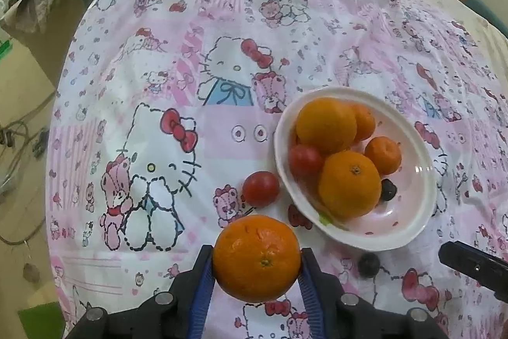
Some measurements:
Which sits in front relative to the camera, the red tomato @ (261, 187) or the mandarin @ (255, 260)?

the mandarin

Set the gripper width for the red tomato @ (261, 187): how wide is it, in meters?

0.03 meters

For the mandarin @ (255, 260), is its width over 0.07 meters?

no

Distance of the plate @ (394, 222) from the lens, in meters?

0.23 meters

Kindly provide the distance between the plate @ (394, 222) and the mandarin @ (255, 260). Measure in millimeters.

196 millimeters

